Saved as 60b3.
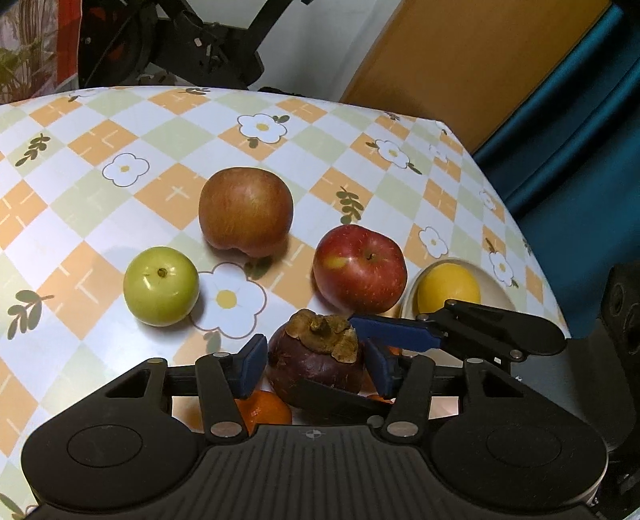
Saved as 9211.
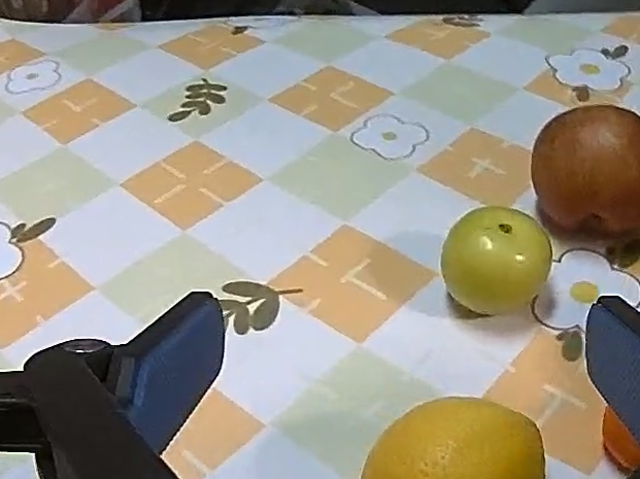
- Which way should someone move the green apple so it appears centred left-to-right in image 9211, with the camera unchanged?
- left
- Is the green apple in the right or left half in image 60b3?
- left
